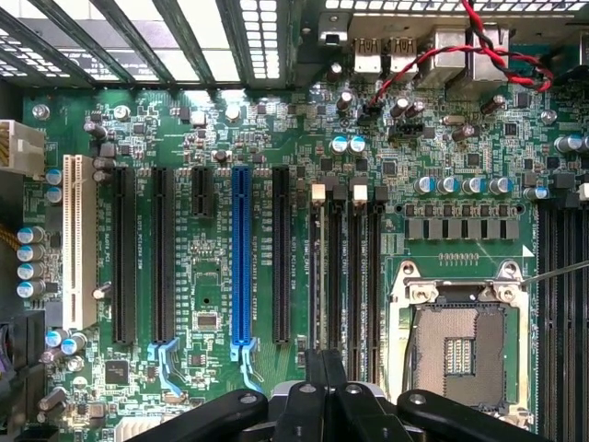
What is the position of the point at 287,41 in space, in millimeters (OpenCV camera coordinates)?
(-2, -74, 145)

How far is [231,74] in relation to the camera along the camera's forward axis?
17.7 centimetres

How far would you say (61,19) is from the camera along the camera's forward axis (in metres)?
0.130

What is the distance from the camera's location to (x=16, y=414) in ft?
0.556

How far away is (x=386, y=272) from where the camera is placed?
0.637 feet

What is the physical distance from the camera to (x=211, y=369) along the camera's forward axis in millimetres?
192

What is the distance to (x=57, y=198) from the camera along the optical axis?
0.596 ft

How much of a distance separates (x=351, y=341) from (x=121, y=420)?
0.128 meters

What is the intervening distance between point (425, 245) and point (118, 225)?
6.33 inches

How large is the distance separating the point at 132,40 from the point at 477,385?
235 mm

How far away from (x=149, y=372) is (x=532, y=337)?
0.208m

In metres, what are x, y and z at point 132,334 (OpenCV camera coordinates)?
(-0.084, 0.057, 0.187)

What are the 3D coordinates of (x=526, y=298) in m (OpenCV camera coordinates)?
(0.127, 0.040, 0.195)

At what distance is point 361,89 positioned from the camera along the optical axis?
0.193 m

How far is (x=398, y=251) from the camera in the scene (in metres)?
0.194

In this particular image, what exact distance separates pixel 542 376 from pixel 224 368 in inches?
6.82

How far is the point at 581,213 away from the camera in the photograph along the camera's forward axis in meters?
0.192

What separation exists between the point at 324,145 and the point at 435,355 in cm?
12.7
